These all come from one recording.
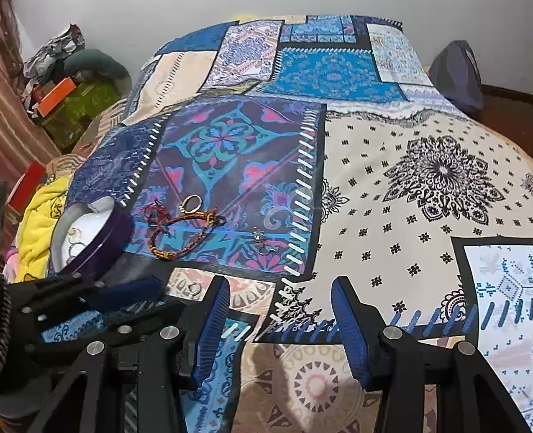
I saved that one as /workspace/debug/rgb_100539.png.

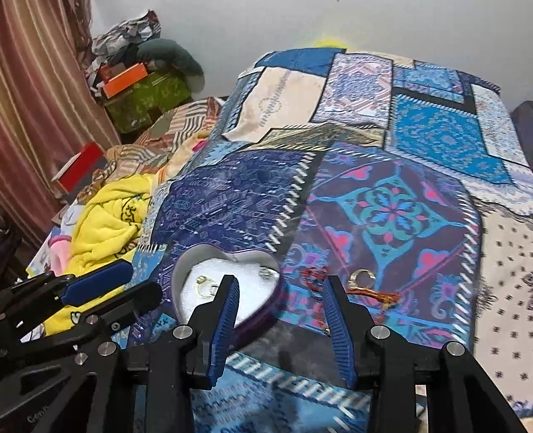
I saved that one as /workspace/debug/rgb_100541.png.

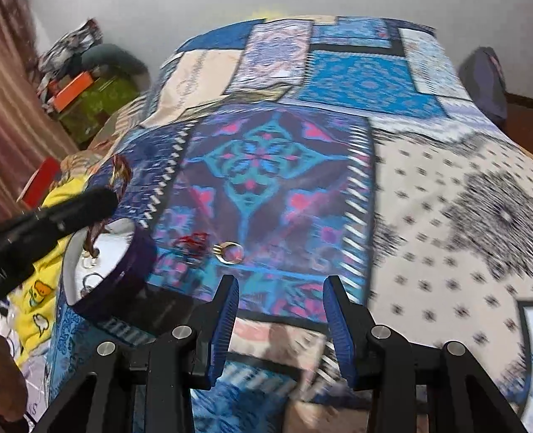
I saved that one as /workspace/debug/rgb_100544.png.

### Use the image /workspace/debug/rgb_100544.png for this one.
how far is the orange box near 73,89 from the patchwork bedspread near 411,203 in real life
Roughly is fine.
1697 millimeters

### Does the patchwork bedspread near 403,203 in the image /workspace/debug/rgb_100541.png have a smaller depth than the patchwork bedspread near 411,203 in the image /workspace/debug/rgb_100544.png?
Nope

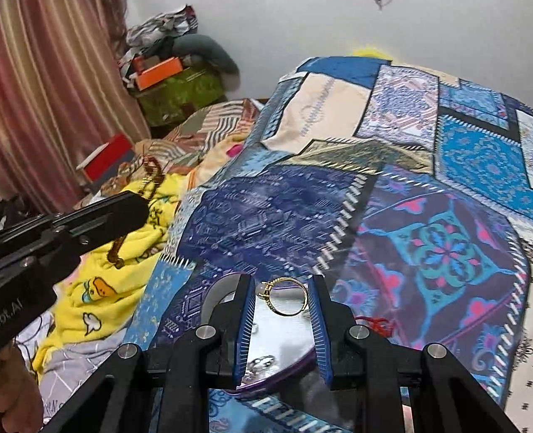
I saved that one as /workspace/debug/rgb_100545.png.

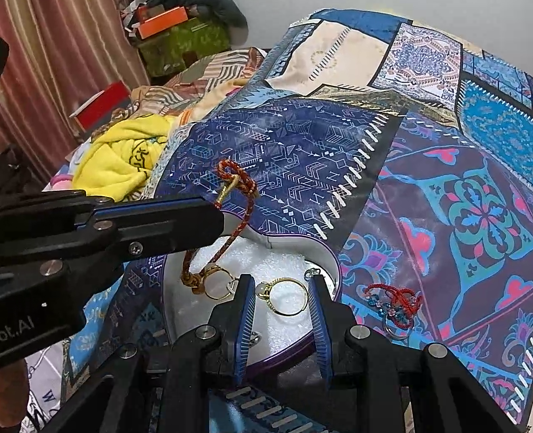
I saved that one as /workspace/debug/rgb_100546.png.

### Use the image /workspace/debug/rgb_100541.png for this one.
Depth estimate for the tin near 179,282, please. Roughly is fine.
221 millimeters

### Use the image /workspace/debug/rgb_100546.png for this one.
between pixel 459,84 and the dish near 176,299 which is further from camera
Pixel 459,84

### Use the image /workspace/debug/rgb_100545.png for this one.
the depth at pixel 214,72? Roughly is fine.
1519 millimeters

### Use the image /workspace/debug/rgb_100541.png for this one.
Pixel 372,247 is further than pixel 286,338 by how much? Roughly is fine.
31 millimeters

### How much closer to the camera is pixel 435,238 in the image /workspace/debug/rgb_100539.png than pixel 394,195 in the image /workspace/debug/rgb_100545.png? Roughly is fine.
127 millimeters

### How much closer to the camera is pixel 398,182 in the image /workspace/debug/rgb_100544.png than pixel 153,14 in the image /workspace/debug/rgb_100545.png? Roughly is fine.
1203 millimeters

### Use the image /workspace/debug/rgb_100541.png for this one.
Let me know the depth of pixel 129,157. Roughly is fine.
861 millimeters

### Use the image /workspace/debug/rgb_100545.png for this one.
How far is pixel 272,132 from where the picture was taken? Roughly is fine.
519 millimeters

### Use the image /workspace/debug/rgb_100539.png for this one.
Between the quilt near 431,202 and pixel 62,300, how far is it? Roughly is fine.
251 millimeters

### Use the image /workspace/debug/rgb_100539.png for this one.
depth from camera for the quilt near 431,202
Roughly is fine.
144 millimeters

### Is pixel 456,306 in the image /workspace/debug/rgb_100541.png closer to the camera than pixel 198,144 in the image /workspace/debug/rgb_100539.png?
Yep

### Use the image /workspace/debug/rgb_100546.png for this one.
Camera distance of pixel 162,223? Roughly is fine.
91 millimeters

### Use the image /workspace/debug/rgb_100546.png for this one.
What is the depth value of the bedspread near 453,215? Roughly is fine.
148 millimeters

